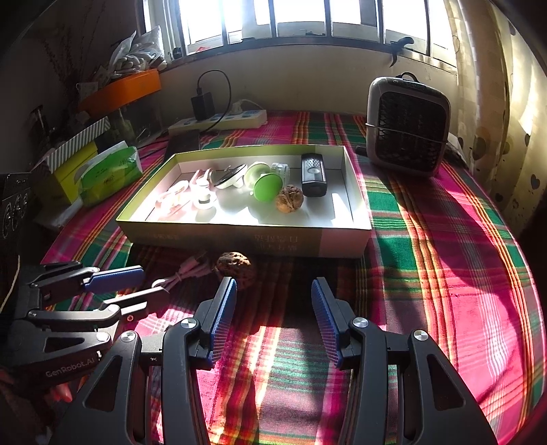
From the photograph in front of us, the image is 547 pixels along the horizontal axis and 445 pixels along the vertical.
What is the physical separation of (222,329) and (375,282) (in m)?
0.121

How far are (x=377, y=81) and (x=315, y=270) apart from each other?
9.52 inches

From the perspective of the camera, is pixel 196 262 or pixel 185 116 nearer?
pixel 196 262

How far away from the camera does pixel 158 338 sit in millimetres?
70

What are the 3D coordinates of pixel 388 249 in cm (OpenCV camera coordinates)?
(10.4, 1.8, 16.7)

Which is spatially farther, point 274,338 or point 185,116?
point 185,116

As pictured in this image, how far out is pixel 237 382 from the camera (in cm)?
10.8

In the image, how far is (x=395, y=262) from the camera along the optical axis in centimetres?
15.7

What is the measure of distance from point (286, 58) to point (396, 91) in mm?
368

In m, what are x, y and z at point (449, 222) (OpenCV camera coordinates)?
(0.207, -0.008, 0.181)

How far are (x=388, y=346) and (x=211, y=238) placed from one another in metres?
0.146

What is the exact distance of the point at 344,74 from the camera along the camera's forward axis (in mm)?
402

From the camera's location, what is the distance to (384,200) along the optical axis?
0.216m

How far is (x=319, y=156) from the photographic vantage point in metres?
0.245

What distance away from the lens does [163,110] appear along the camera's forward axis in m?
0.547

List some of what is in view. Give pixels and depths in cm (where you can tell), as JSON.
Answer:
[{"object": "coiled pink cable", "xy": [184, 274]}, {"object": "shallow cardboard box", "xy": [356, 192], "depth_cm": 18.6}, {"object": "green tissue pack", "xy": [109, 175], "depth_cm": 27.7}, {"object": "walnut", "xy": [289, 199], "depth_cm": 19.5}, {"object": "grey fan heater", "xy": [407, 126], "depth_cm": 20.2}, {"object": "green-and-clear spool", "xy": [266, 182]}]

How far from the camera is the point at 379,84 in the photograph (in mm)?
189

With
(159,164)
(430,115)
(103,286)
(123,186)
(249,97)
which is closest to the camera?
(103,286)
